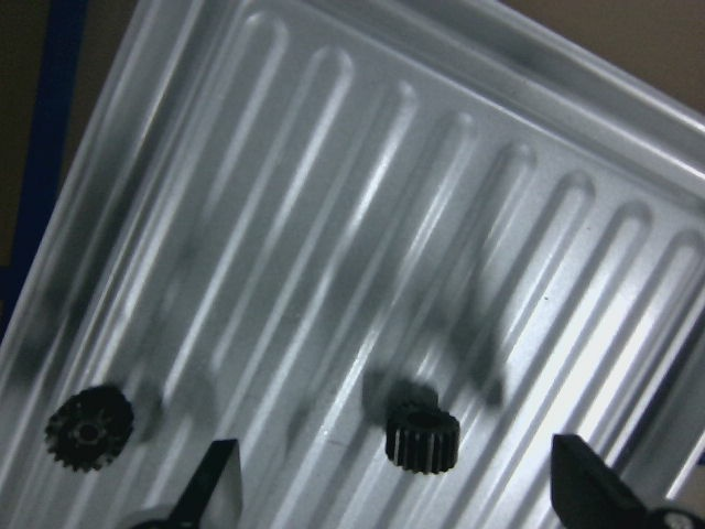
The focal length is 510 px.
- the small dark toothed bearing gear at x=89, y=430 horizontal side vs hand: left
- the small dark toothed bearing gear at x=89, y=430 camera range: 14.4 centimetres
